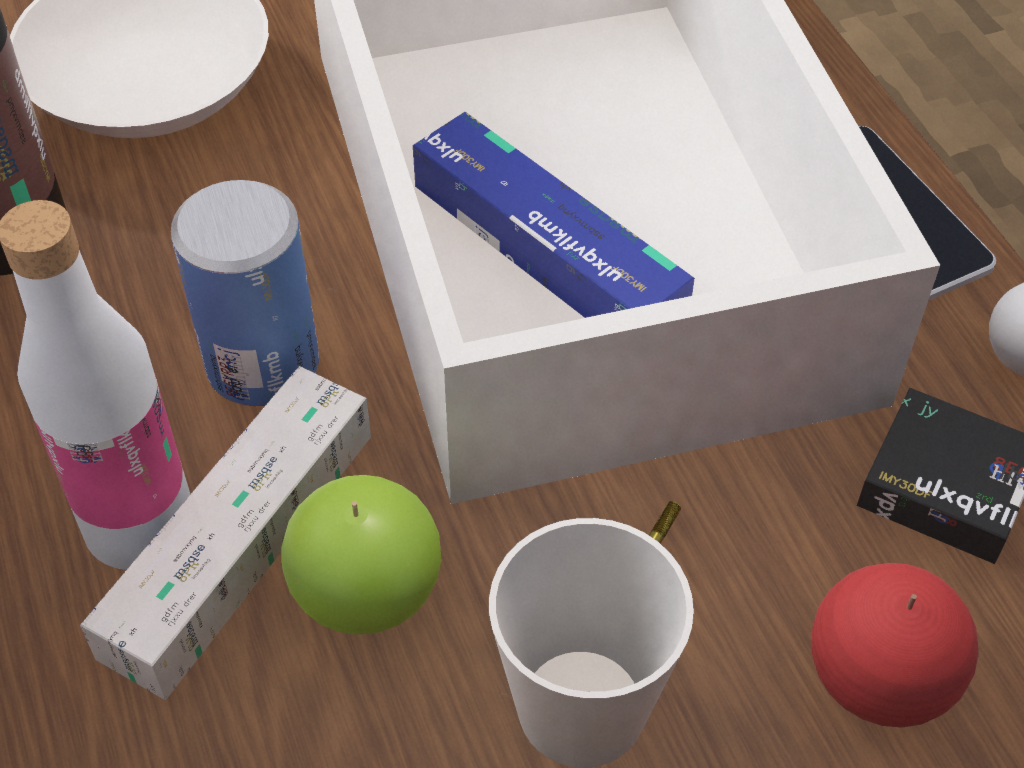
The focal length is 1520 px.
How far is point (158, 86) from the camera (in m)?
1.028
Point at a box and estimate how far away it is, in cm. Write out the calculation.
Pixel: (542, 222)
Edge pixels: (518, 266), (573, 190)
Size in the image = sqrt((573 - 518)**2 + (266 - 190)**2) = 94 px
Physical size ~ 5.6 cm
Distance from the camera = focal length * physical size / size in the image = 1520 * 5.6 / 94 = 90.6 cm
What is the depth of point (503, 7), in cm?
104.3
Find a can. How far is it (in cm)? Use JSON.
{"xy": [246, 288], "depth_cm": 78.5}
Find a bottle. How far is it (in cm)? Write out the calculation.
Pixel: (91, 391)
Edge pixels: (28, 405), (148, 356)
Size in the image = sqrt((148 - 28)**2 + (405 - 356)**2) = 130 px
Physical size ~ 5.8 cm
Distance from the camera = focal length * physical size / size in the image = 1520 * 5.8 / 130 = 67.8 cm
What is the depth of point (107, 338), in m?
0.685
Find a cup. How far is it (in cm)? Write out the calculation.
Pixel: (588, 635)
Edge pixels: (565, 521), (631, 745)
Size in the image = sqrt((631 - 565)**2 + (745 - 521)**2) = 234 px
Physical size ~ 11.4 cm
Distance from the camera = focal length * physical size / size in the image = 1520 * 11.4 / 234 = 74.1 cm
